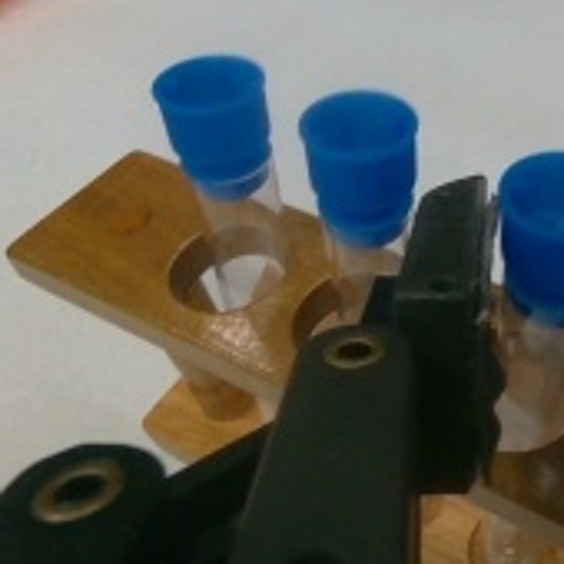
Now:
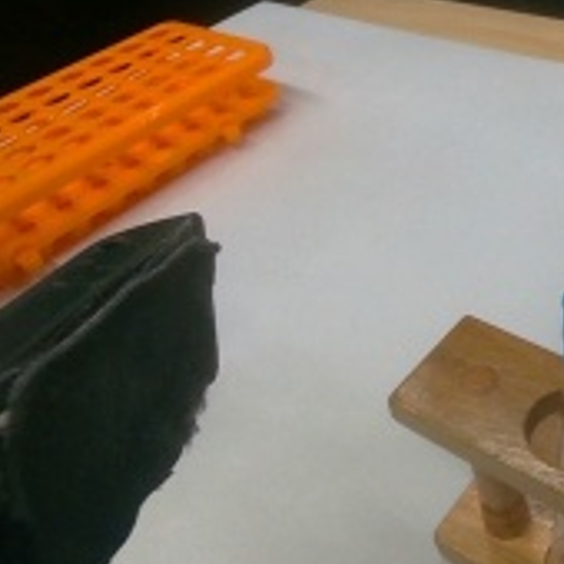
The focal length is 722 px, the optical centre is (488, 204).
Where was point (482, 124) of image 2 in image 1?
out of view
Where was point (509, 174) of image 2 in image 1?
[298, 37]
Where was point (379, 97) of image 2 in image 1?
out of view
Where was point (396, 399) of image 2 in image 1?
[17, 249]
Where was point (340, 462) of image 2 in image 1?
[54, 356]
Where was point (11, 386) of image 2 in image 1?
on the gripper
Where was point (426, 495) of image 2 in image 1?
[153, 384]
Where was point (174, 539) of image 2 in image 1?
out of view
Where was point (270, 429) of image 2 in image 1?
out of view
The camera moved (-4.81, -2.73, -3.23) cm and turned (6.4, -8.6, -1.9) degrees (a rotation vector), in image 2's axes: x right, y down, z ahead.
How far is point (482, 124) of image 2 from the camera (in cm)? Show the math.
Match in image 1: out of view, so can't triangulate
Depth by eye: about 44.6 cm
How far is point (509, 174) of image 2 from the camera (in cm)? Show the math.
Match in image 1: (298, 37)
Lens distortion: small
With the camera's turn undone = (298, 37) rotated by (-6.4, 8.6, 1.9) degrees = (417, 119)
Shift in x = 417 - 509 = -92 px
Pixels from centre = 417 - 488 = -71 px
Depth = (focal length * move right - pixels from centre * move ahead) / shift = (722 * (-4.81) - (-71) * (-3.23)) / (-92) = (-3472.82 - 229.33) / (-92) = -3702.15 / (-92) = 40.2 cm
